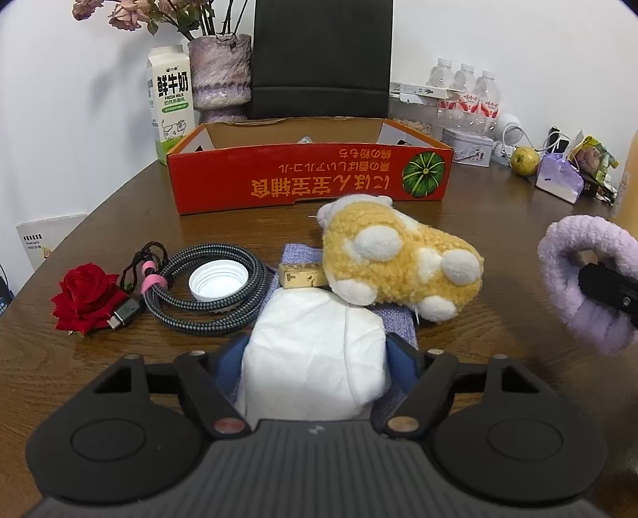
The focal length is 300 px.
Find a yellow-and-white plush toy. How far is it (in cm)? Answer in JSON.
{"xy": [399, 259], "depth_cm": 15.4}
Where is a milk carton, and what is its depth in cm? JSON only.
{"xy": [170, 104], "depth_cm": 42.4}
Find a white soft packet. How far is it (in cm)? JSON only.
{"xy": [315, 339], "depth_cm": 14.0}
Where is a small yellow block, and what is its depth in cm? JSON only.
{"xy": [301, 275], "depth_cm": 18.5}
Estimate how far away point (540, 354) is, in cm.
15.7
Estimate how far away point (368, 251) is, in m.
0.152
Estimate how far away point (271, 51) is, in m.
0.429
